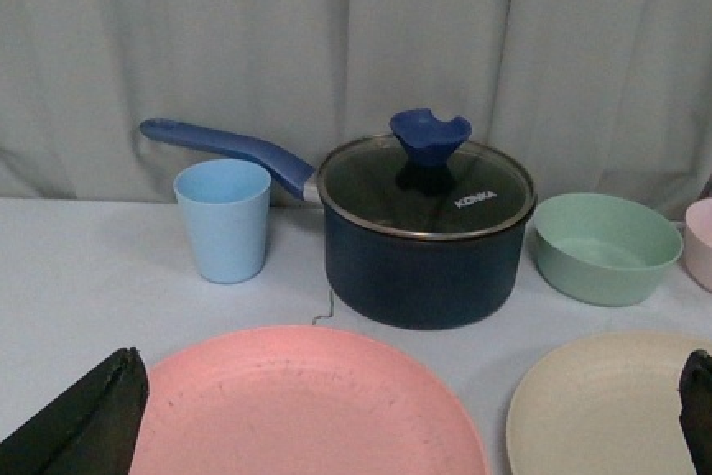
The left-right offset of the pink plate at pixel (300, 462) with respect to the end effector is 33 millimeters to the left.
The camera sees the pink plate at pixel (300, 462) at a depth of 396 millimeters.
